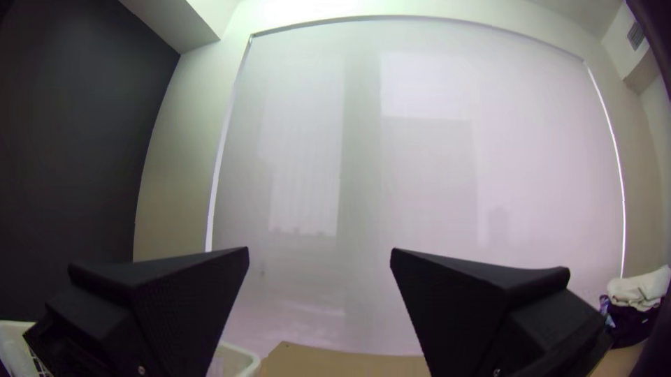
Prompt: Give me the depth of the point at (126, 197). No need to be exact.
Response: Depth: 934 millimeters.

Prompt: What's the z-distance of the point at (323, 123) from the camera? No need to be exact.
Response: That's 811 millimeters.

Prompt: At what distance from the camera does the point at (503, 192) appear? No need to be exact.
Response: About 611 millimeters from the camera.

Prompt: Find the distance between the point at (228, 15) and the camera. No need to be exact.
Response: That's 1095 millimeters.

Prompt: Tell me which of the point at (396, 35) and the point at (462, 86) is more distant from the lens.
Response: I'd go with the point at (396, 35).

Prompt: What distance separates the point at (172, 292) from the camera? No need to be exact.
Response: I'd say 53 millimeters.

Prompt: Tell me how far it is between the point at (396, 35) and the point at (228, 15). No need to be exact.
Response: Roughly 1003 millimeters.

